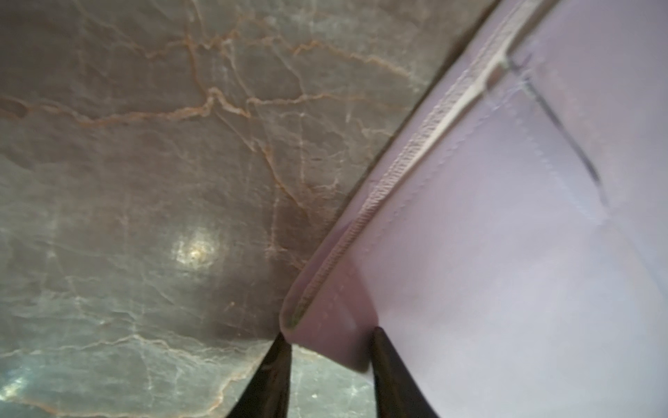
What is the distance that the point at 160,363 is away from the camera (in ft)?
0.32

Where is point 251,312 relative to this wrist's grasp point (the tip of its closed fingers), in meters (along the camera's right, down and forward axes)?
(-0.033, -0.010, 0.002)

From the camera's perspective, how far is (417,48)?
83 mm

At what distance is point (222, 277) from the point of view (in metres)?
0.09

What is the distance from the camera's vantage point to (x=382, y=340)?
85 mm

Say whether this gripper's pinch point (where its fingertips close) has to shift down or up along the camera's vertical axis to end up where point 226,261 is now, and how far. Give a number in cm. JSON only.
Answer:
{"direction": "up", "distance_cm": 3.1}

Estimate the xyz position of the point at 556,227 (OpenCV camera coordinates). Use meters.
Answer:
(0.096, 0.008, 0.100)

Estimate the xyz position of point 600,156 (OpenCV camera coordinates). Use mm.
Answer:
(111, -20, 96)

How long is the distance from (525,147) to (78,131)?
15.8cm

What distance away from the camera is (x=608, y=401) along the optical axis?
0.13 m

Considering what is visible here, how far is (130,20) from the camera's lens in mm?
70

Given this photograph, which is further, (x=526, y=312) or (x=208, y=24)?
(x=526, y=312)

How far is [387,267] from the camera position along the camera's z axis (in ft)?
0.33

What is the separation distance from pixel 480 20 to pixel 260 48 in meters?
0.08

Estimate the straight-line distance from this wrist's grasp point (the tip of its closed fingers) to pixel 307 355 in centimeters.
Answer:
1.9

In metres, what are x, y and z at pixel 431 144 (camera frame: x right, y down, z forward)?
(0.038, -0.023, 0.090)

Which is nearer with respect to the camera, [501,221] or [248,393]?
[248,393]

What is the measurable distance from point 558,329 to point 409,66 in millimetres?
130

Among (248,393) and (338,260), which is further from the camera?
(338,260)

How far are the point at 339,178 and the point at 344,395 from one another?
9.9 centimetres

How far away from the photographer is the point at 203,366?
0.10 metres

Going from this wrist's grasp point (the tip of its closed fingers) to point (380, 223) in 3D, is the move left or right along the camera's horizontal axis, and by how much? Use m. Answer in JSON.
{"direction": "right", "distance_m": 0.020}

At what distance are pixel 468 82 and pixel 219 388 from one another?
155mm

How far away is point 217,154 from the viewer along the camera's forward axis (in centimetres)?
8.2

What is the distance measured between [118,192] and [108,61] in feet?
0.12
